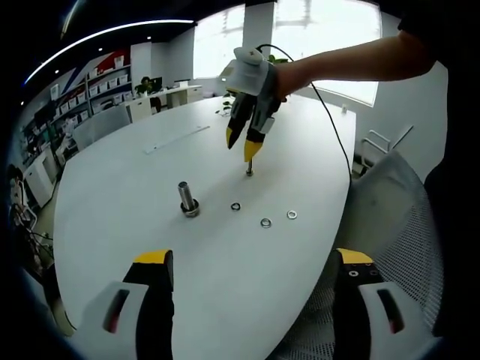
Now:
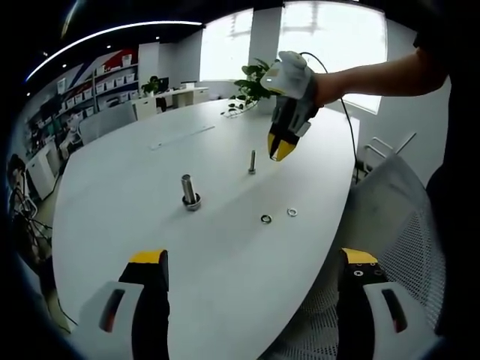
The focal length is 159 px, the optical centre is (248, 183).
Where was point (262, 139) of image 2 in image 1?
hidden
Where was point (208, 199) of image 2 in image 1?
[206, 205]
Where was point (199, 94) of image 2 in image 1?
[193, 93]
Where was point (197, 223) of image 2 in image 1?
[197, 229]
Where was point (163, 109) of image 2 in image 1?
[157, 109]
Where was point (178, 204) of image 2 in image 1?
[176, 211]
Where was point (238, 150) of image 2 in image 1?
[234, 150]
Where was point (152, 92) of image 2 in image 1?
[146, 92]
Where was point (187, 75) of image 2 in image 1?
[180, 73]
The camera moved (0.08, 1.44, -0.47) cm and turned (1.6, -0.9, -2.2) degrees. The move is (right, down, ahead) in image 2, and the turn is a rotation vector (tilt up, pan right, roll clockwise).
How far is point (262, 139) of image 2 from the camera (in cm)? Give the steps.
Same point in image 1: hidden, so can't triangulate
Estimated depth: about 57.0 cm
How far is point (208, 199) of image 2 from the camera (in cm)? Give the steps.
Same point in image 1: (206, 205)
Lens distortion: small
Corrected for the turn = (206, 205) rotated by (-1.6, 0.9, 2.2) degrees = (208, 208)
Disparity in y = 208 - 199 = 9 px, too small to triangulate
Estimated depth: about 30.1 cm
